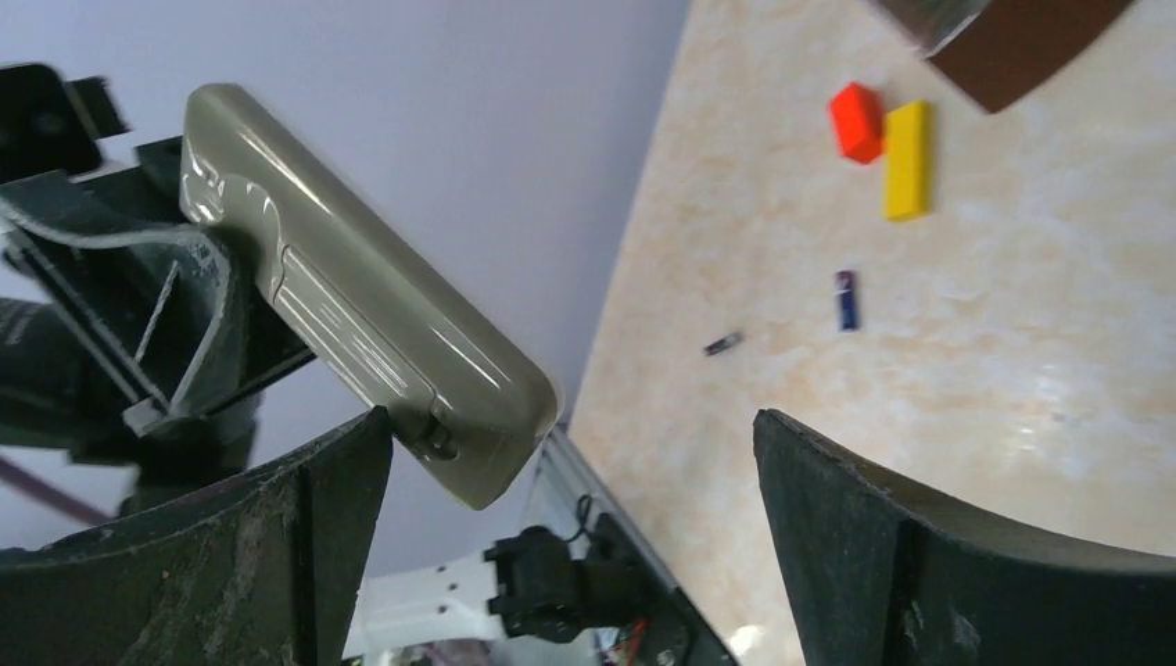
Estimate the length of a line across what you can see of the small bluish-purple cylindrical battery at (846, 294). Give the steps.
Real span ≈ 4.2 cm
Endpoints: (844, 270), (849, 328)
Apparent span = √((849 − 844)² + (328 − 270)²) = 58 px
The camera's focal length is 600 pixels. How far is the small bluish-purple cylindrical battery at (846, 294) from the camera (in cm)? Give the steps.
Distance from the camera = focal length × real span ÷ apparent span = 600 × 4.2 ÷ 58 = 43.4 cm
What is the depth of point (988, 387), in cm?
32.8
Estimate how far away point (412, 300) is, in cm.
14.1
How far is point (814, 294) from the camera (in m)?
0.454
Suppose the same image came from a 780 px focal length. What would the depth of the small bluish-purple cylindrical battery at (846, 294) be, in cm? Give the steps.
Distance from the camera = focal length × real span ÷ apparent span = 780 × 4.2 ÷ 58 = 56.5 cm
